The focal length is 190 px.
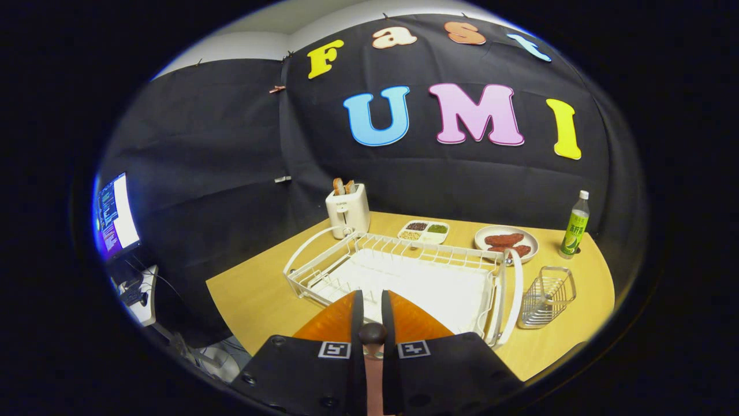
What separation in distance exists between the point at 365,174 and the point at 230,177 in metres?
0.666

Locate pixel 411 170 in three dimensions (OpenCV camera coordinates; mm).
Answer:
(154, -211, 747)

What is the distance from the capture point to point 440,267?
0.423 meters

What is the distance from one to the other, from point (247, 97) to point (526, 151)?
52.97 inches

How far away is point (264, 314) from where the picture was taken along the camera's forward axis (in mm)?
326

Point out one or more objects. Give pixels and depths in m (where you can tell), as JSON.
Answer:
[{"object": "spoon", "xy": [372, 335]}, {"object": "round plate", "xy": [534, 245], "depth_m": 0.394}, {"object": "white toaster", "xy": [347, 211], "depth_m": 0.583}, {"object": "wooden table", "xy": [254, 294], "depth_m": 0.391}]

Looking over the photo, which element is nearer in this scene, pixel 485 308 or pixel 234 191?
pixel 485 308

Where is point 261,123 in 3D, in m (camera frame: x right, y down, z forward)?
(-0.602, -0.563, 0.758)

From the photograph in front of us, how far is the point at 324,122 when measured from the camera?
81.7 cm

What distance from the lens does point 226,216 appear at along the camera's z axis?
2.307ft

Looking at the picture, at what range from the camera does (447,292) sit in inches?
13.31

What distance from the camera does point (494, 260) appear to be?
393mm

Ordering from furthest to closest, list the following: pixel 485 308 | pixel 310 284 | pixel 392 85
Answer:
pixel 392 85 → pixel 310 284 → pixel 485 308

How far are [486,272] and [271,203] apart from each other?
98.5 cm

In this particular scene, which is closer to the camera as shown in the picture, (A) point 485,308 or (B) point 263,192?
(A) point 485,308

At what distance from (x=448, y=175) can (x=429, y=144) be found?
0.160 m

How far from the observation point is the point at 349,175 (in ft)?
2.913

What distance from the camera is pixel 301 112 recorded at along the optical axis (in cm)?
84.3
